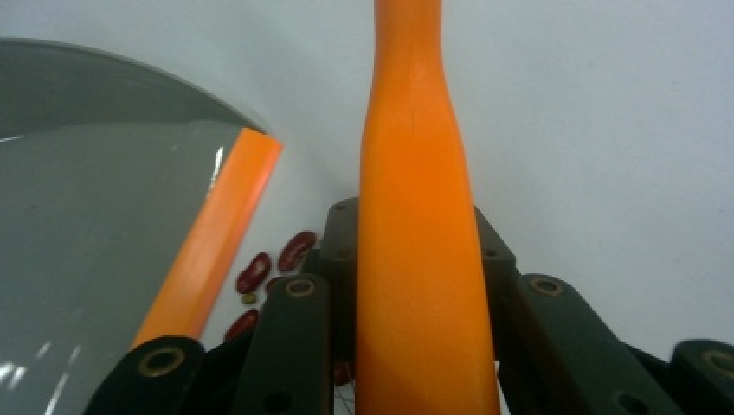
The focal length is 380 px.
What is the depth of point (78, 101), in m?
0.162
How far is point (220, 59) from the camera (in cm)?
17.4
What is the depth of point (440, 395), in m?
0.062
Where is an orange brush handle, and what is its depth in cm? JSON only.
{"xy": [424, 332], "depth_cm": 6.6}
